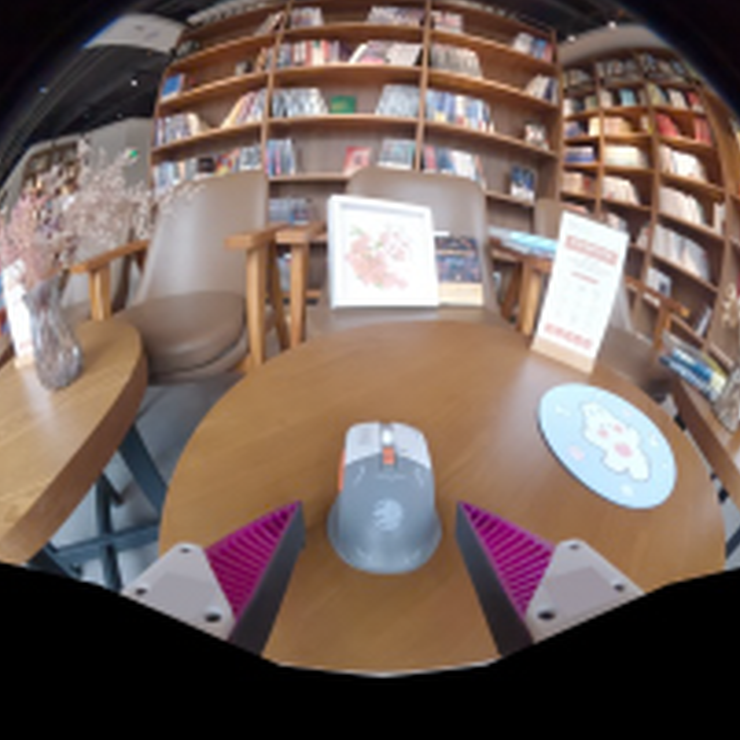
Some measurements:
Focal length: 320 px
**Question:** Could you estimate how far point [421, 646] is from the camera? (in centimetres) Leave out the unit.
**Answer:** 12.4

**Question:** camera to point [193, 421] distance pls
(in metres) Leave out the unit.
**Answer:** 1.031

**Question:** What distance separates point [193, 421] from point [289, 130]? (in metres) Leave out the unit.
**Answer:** 1.778

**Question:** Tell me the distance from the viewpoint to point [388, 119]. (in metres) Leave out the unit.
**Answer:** 1.353

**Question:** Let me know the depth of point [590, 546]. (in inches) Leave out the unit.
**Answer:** 6.7

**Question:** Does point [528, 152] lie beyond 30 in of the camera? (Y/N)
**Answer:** Y

